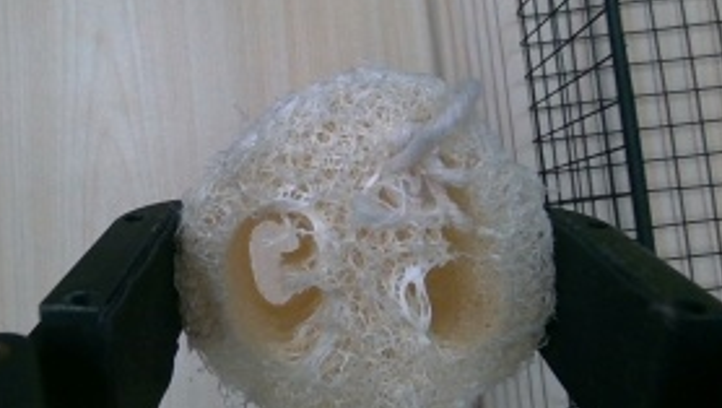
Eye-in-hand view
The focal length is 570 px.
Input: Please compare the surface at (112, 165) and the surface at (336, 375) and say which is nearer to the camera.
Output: The surface at (336, 375)
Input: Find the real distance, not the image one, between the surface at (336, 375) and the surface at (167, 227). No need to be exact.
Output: 3 cm
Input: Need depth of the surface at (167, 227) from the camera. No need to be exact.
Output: 8 cm
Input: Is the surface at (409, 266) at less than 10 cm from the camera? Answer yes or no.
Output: Yes
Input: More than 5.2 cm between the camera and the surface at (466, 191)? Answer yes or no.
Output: Yes
